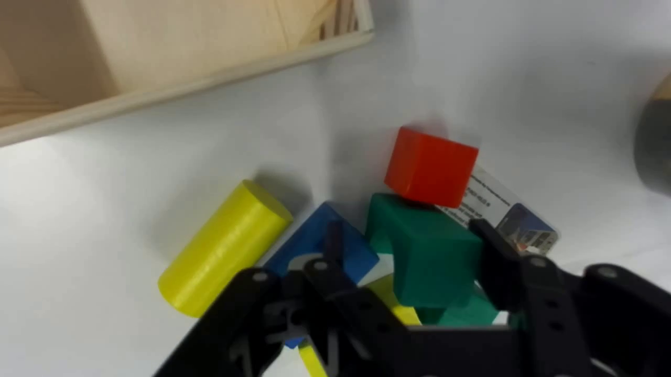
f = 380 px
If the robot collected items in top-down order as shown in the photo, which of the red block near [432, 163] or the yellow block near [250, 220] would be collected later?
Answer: The yellow block
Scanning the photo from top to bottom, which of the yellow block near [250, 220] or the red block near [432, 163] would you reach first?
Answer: The red block
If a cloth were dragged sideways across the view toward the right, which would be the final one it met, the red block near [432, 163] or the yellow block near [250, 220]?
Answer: The red block
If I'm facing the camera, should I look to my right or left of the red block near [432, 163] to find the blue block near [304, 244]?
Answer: Right
